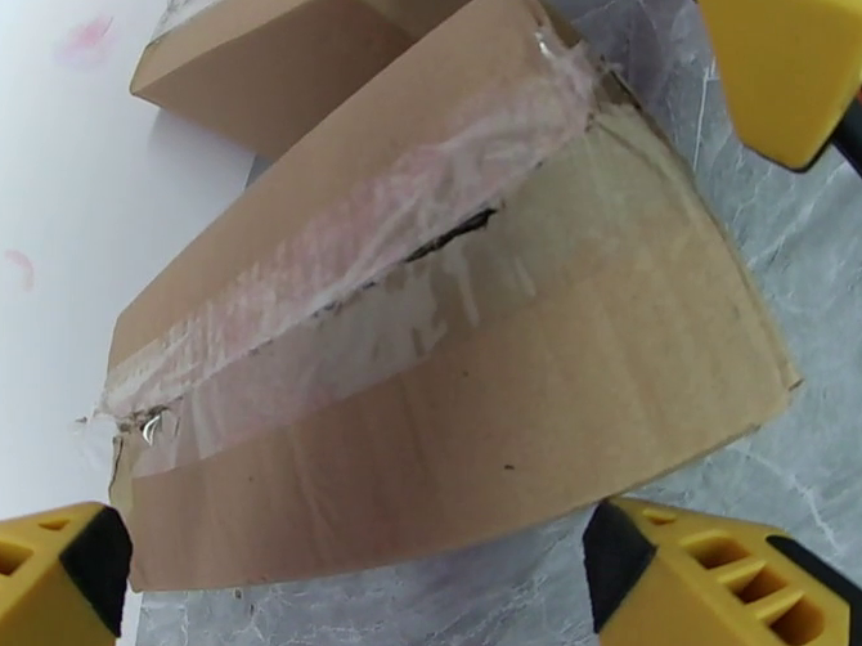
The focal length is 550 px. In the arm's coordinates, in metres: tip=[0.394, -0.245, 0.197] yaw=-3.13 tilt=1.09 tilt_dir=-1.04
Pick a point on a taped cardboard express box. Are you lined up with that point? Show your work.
Taped cardboard express box: at (475, 315)
Going straight down, the gripper lands at: (442, 529)
Gap right in the picture: about 0.013 m
Gap up in the picture: about 0.045 m
Picture right, in the arm's axes = (cos(yaw), sin(yaw)) = (cos(-3.13), sin(-3.13)) = (-1.000, -0.012)
Picture up, in the arm's axes = (-sin(yaw), cos(yaw)) = (0.012, -1.000)
Move = gap right * picture right + gap up * picture up = 0.013 * (-1.000, -0.012) + 0.045 * (0.012, -1.000) = (-0.012, -0.045) m
New position = tip + move = (0.394, -0.245) + (-0.012, -0.045) = (0.382, -0.290) m
Length of the move = sqrt((-0.012)^2 + (-0.045)^2) = 0.047 m
Lined up (within 0.02 m)? 0.047 >= 0.02, so no
